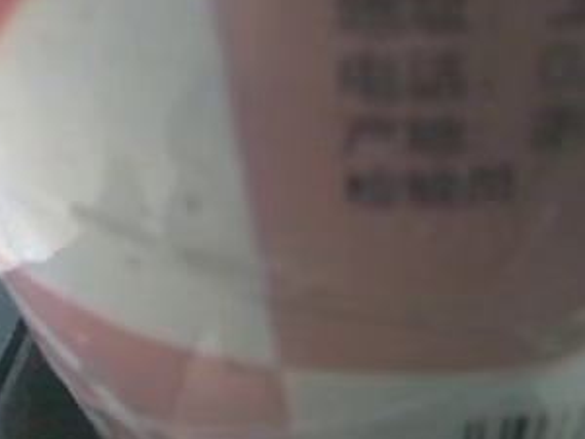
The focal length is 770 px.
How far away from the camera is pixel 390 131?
0.043m

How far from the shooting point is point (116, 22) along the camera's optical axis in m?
0.042

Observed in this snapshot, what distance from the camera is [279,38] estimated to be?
0.040 metres

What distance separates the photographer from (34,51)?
0.148 feet

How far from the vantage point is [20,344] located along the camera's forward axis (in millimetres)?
64

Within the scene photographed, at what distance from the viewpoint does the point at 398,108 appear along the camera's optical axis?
1.66 inches

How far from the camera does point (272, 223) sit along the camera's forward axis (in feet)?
0.156

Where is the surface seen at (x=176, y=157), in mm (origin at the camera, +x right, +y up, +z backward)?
(-7, 4, -46)

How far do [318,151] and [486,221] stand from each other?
0.011 meters

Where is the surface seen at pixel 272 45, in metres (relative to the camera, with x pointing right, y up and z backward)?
(-0.001, 0.009, -0.041)

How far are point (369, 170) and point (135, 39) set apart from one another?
0.59 inches

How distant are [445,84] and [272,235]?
0.014m

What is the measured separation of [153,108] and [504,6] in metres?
0.020

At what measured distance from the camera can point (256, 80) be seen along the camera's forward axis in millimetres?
42

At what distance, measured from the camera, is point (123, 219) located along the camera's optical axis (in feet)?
0.166

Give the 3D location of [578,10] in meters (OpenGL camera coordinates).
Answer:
(0.015, 0.011, -0.039)
